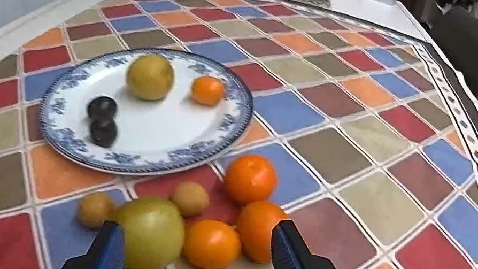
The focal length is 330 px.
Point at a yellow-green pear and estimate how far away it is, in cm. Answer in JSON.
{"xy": [149, 76], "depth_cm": 32.2}
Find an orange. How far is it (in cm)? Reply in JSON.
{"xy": [212, 243], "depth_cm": 19.7}
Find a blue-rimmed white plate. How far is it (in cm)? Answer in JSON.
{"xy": [225, 114], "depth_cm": 32.8}
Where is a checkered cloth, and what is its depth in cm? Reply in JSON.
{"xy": [354, 199], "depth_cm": 26.3}
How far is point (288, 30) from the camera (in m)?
0.555
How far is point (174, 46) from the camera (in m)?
0.463
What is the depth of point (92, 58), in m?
0.424
